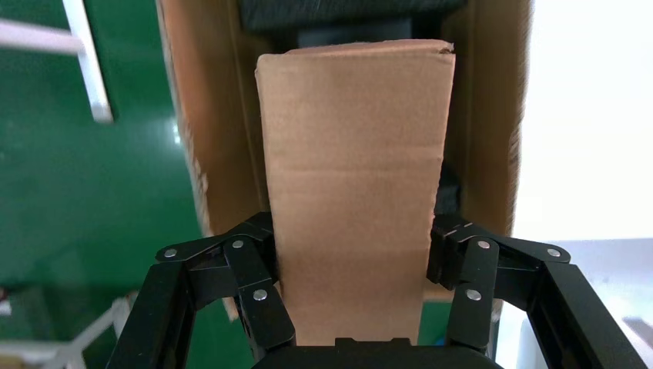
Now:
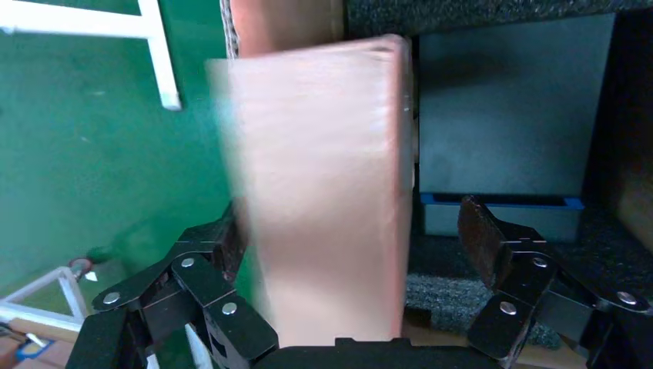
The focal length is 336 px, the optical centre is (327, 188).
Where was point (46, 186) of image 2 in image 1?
out of view
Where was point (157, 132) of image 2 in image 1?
[88, 145]
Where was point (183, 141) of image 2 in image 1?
[115, 152]
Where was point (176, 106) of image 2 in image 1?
[108, 119]
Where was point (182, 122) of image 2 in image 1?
[112, 135]
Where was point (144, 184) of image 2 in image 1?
[73, 198]
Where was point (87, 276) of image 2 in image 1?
[1, 306]
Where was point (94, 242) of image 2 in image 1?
[9, 270]
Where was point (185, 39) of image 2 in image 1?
[117, 59]
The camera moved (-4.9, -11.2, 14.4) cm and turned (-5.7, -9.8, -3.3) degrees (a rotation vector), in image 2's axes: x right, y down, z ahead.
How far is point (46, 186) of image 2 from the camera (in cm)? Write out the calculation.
Match in image 1: out of view, so can't triangulate
Estimated depth ~ 119.7 cm
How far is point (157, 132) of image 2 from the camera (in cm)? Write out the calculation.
Match in image 1: (88, 145)
Lens distortion: small
Without the rotation = (88, 145) rotated by (5.7, 9.8, 3.3) degrees = (166, 105)
Shift in y = 105 - 132 = -27 px
Pixels from centre = 105 - 188 = -83 px
Depth = (focal length * move down - pixels from centre * move ahead) / shift = (336 * (-11.2) - (-83) * 14.4) / (-27) = (-3763.2 - (-1195.2)) / (-27) = -2568 / (-27) = 95.1 cm
